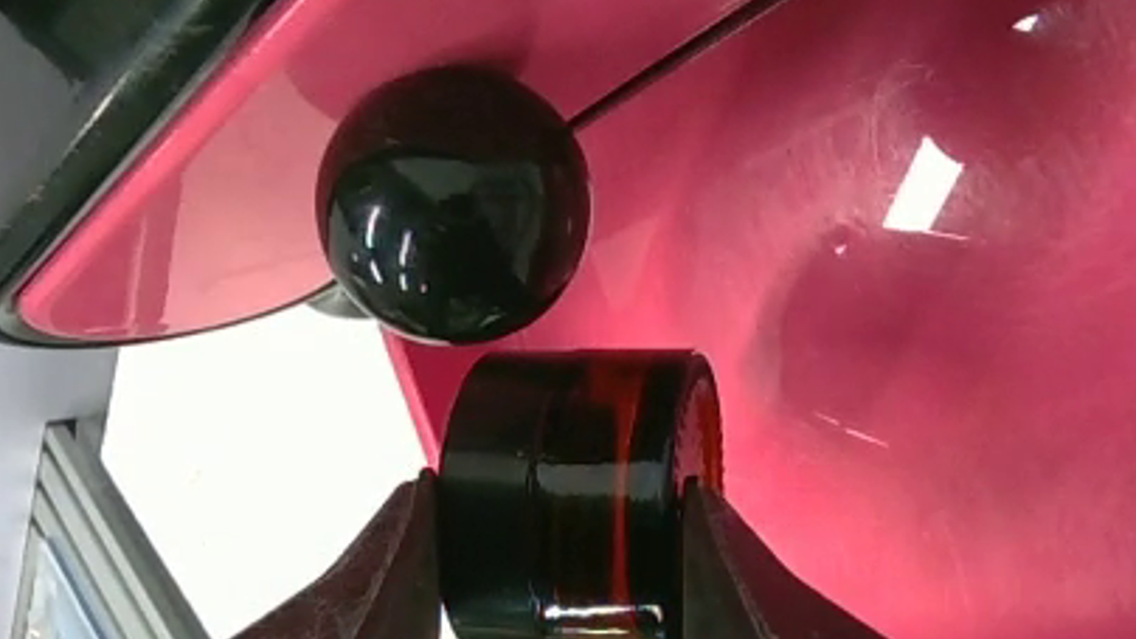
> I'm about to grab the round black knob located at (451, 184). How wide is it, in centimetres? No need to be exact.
Maybe 3 centimetres.
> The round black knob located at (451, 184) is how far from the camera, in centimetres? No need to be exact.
The round black knob located at (451, 184) sits about 11 centimetres away.
